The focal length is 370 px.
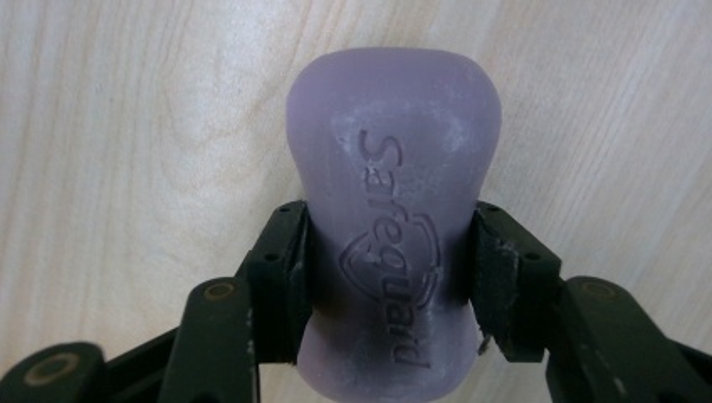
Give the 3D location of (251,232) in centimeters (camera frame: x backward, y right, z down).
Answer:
(-11.1, -3.2, 0.9)

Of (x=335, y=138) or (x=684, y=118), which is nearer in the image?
(x=335, y=138)

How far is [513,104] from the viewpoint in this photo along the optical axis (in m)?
0.108

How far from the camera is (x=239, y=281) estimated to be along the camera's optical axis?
70 mm

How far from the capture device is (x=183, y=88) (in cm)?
10.1

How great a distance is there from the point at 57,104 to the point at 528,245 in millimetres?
125

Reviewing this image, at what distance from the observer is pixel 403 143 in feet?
0.233

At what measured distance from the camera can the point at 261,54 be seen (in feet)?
0.329

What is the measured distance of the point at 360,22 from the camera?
0.328 ft

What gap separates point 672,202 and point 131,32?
171 mm

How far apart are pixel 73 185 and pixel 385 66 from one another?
9.6cm

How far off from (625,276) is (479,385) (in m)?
0.062

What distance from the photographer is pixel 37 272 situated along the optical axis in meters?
0.109

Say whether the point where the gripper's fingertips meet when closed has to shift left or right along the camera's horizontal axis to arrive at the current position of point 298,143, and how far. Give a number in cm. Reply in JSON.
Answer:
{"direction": "left", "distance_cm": 2.2}

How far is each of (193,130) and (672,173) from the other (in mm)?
148

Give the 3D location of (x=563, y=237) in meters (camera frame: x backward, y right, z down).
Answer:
(-0.118, 0.067, 0.012)

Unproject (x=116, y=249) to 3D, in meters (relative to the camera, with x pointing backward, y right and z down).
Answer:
(-0.109, -0.072, 0.014)

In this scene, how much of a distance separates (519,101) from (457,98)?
48 millimetres

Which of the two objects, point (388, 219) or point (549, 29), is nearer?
point (388, 219)

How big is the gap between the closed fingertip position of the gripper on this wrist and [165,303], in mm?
74

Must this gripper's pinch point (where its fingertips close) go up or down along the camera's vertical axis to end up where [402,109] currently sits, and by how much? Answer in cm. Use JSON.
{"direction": "up", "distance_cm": 2.5}

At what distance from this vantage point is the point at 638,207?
0.385ft

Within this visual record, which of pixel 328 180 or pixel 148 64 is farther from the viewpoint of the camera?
pixel 148 64

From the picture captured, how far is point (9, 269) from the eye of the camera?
0.108 m

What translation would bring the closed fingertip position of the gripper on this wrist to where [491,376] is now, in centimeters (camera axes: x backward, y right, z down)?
(-1.4, 3.8, 5.4)
